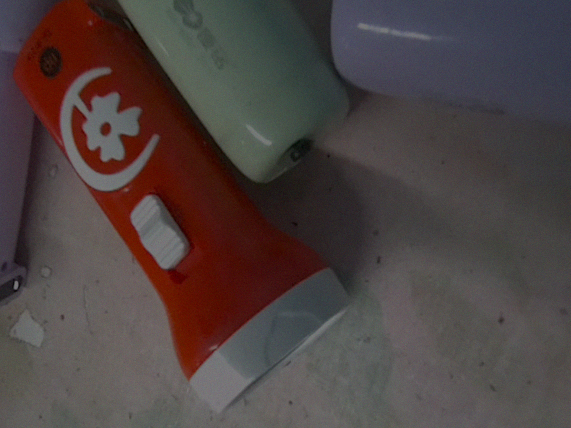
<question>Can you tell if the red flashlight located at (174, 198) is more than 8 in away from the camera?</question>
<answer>No.</answer>
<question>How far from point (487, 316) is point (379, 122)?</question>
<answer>2.4 in.</answer>
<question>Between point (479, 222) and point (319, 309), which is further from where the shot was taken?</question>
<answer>Point (479, 222).</answer>
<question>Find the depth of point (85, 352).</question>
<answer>8.1 in.</answer>
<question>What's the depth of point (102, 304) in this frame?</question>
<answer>7.9 in.</answer>
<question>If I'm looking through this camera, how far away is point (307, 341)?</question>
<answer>5.2 in.</answer>
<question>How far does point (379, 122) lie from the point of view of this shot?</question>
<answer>6.3 in.</answer>
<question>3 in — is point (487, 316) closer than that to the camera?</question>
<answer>No.</answer>
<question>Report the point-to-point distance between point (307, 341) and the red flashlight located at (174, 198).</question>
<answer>1.9 in.</answer>
